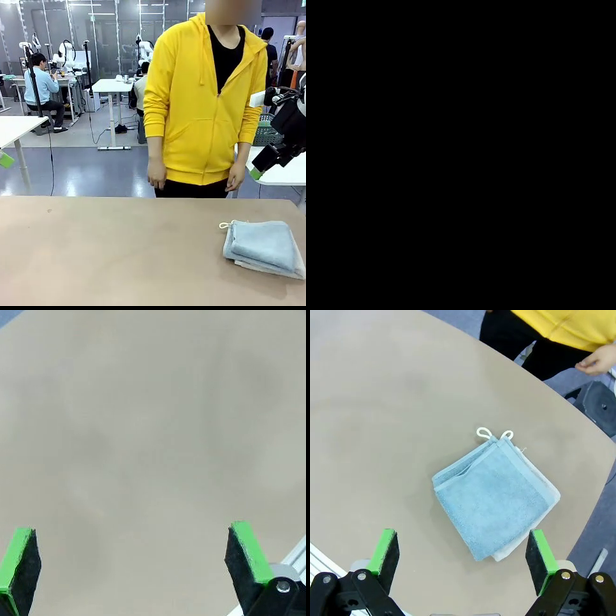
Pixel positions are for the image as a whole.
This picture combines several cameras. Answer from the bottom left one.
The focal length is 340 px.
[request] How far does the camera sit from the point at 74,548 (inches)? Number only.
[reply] 18.7
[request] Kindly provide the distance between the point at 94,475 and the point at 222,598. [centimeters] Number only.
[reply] 26.7
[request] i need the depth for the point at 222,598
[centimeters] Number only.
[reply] 48.0
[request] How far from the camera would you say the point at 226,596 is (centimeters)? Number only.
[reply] 48.1
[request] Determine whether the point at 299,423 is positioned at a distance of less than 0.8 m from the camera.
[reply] yes
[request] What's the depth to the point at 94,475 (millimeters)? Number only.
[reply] 494
